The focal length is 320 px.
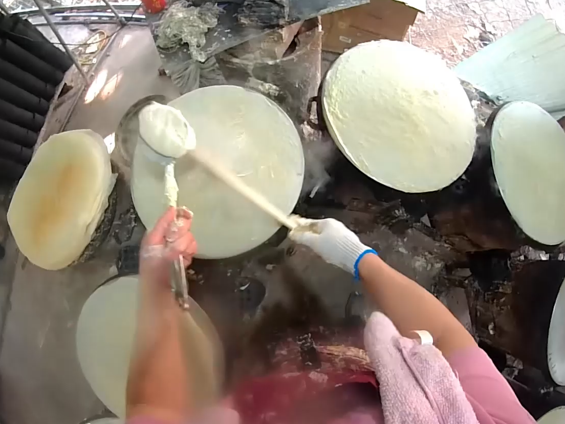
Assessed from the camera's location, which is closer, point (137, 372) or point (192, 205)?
point (137, 372)

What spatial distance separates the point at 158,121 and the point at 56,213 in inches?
17.99

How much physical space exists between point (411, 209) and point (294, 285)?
626 millimetres

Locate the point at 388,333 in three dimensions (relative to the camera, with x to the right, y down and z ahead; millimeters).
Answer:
(130, 143, 345)

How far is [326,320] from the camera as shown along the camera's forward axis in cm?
140.3

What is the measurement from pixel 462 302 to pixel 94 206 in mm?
1538

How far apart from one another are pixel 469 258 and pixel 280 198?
85.9cm

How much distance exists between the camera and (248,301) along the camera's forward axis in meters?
0.857

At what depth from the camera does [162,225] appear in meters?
0.407

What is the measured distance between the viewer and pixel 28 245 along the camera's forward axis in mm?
681

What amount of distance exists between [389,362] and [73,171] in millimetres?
809

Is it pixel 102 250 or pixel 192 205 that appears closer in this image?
pixel 192 205

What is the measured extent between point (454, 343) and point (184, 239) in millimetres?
386

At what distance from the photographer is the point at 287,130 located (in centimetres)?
66.4

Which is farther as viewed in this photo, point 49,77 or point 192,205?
point 49,77

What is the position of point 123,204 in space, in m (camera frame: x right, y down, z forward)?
(-0.450, -0.025, 0.814)

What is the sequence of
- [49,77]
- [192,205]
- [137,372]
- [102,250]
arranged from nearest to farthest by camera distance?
[137,372] → [192,205] → [102,250] → [49,77]

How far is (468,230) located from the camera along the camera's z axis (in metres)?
0.895

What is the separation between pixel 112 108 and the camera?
1.653 metres

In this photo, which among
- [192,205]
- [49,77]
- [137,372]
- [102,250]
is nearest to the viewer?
[137,372]

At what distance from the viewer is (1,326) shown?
1.398m

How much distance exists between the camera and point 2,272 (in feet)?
4.891

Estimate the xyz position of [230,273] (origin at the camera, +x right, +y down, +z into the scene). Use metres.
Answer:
(-0.147, 0.174, 0.876)
